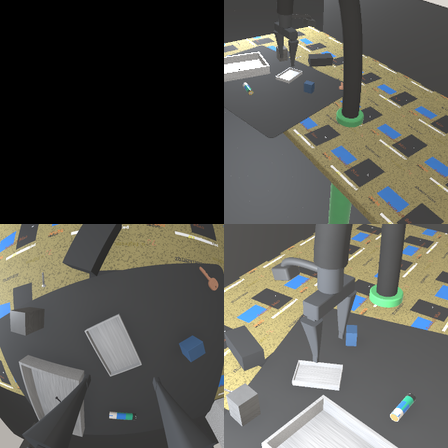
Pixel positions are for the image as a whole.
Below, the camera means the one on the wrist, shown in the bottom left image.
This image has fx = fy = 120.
depth to the block located at <192, 348>: 0.163 m
depth at the bolt located at <42, 280>: 0.187 m
camera depth of the battery located at <122, 416>: 0.248 m
the key located at <211, 281> observed depth: 0.156 m
the spot at <12, 387> depth: 0.297 m
distance from camera to the tray located at <113, 345>: 0.209 m
the spot at <124, 230> vs the spot at <2, 379> closest: the spot at <124, 230>
depth to the spot at <185, 227>: 0.135 m
